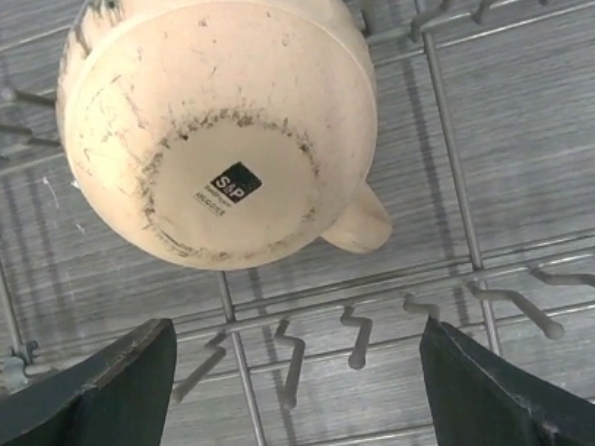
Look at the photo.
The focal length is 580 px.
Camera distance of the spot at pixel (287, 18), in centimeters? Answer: 14.7cm
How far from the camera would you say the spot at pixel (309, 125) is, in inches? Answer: 6.1in
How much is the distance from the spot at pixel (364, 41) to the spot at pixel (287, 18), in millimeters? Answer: 32mm
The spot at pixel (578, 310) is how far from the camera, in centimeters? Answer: 26.0cm
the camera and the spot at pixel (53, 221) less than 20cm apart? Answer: no
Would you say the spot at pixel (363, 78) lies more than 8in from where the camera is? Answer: no
